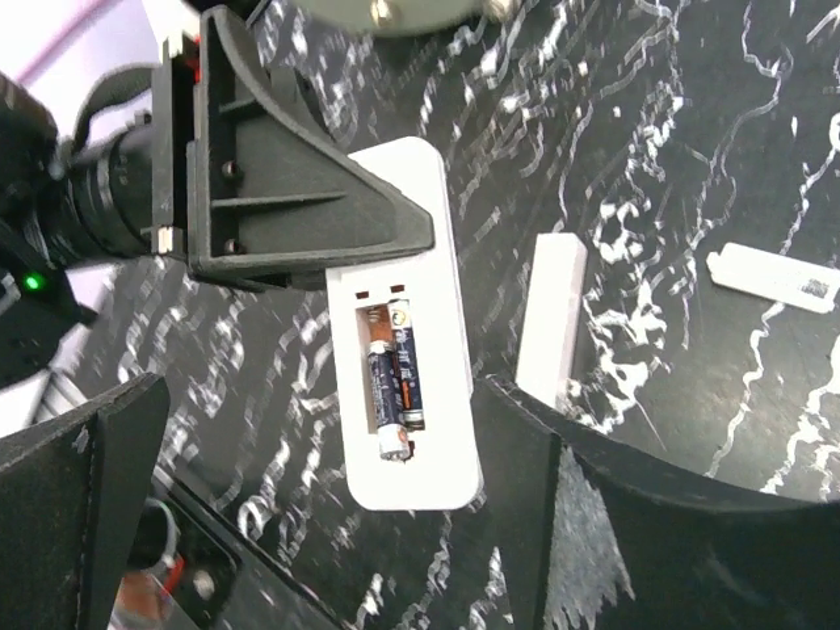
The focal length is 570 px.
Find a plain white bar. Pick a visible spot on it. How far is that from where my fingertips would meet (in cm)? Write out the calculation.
Where the fingertips would meet: at (316, 388), depth ≈ 14.9 cm
Plain white bar: at (554, 323), depth ≈ 35.3 cm
Ahead = object depth − fingertip depth = 35.3 − 14.9 = 20.4 cm
Right of the fingertips ≈ 13.7 cm
Down from the fingertips ≈ -1.6 cm
Straight-line distance = √(ahead² + right² + down²) = √(20.4² + 13.7² + (-1.6)²) = 24.6 cm
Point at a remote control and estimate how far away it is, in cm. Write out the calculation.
Location: (452, 341)
Edge pixels: (330, 334), (464, 319)
Size in the image = √((464 − 330)² + (334 − 319)²) = 135 px
True size ≈ 4.8 cm
Depth = focal length × true size / size in the image = 570 × 4.8 / 135 = 20.3 cm
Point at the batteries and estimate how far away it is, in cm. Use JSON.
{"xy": [395, 373], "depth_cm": 19.7}
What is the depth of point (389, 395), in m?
0.19
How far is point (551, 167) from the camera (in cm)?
41.1
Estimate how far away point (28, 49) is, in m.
0.61
